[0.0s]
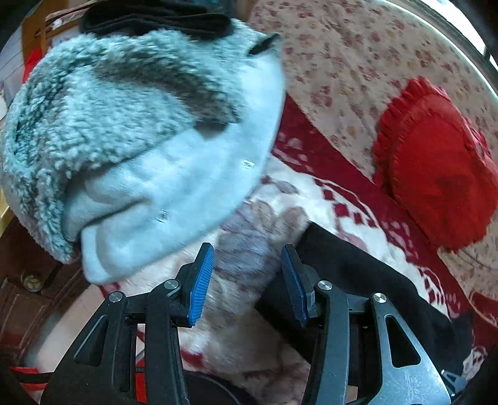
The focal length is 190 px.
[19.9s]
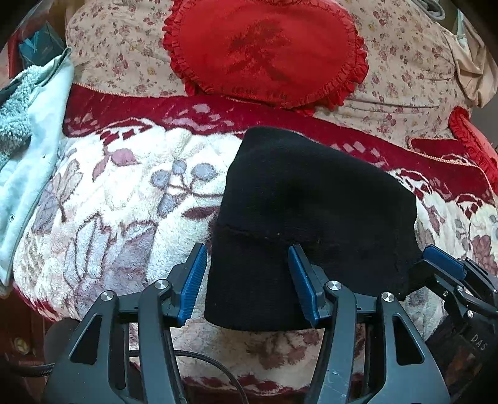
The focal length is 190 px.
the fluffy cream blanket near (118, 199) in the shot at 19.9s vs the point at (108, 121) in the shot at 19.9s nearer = fluffy cream blanket near (118, 199) in the shot at 19.9s
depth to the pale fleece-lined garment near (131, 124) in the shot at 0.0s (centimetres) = 12.9
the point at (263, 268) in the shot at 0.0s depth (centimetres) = 19.2
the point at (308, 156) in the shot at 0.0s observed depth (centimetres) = 32.6
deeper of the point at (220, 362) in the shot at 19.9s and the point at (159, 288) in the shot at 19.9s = point at (220, 362) in the shot at 19.9s
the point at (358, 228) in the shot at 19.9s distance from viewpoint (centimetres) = 14.0
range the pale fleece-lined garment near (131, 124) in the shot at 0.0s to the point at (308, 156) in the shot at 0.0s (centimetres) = 28.8
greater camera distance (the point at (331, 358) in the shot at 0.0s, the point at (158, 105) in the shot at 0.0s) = point at (158, 105) in the shot at 0.0s
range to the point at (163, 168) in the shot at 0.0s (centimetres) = 16.5
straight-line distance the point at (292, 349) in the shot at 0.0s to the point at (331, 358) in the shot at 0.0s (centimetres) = 14.6
